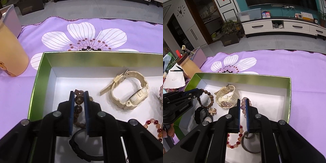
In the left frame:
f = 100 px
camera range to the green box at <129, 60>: 13.8 centimeters
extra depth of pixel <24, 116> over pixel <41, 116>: 3.9 centimeters
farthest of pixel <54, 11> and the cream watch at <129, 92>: pixel <54, 11>
